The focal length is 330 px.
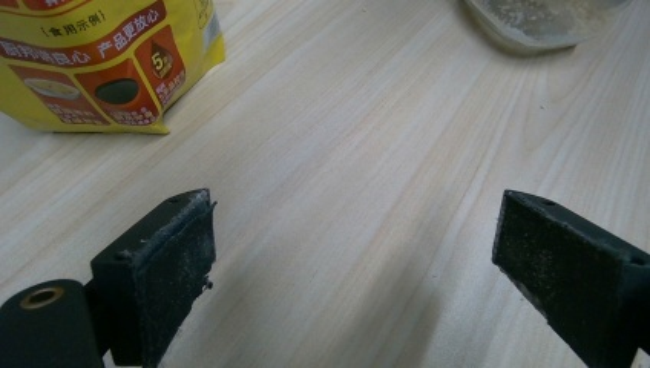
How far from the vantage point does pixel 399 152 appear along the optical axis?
0.469 ft

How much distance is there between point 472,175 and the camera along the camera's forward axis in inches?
5.56

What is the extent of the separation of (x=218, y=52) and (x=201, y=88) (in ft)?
0.06

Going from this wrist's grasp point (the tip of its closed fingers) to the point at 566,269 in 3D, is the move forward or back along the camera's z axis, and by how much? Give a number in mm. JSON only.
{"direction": "back", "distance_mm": 44}

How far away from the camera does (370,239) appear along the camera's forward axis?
4.83 inches

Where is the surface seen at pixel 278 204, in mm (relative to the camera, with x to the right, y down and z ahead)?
(-18, 8, 126)

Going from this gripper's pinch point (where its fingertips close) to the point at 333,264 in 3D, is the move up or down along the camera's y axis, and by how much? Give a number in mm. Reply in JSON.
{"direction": "down", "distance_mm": 21}

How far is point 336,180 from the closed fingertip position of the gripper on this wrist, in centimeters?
2.2

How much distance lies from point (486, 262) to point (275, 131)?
3.86 inches

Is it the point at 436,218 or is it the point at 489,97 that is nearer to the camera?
the point at 436,218

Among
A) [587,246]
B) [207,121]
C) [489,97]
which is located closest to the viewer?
[587,246]

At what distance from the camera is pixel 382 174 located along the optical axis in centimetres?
13.7

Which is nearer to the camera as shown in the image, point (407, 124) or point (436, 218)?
point (436, 218)

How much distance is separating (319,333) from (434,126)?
101 millimetres

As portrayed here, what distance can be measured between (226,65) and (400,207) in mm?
104

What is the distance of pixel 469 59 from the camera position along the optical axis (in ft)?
0.58

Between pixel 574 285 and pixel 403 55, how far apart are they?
0.14 metres

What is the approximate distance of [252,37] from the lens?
16.8 cm

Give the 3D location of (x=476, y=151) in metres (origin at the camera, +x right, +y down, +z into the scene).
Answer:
(0.067, -0.015, 0.148)

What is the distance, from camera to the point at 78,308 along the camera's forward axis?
53 mm

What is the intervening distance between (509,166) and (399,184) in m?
0.05

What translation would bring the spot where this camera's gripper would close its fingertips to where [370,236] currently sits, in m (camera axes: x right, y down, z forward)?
(0.007, 0.012, 0.010)

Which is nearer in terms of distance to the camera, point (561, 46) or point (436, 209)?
point (436, 209)

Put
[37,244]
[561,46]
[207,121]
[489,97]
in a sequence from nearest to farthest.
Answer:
[37,244]
[207,121]
[489,97]
[561,46]

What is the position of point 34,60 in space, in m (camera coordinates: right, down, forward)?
(-0.080, -0.034, 0.091)

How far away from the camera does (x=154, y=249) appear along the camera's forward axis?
0.209ft

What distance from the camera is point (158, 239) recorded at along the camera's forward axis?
6.6 centimetres
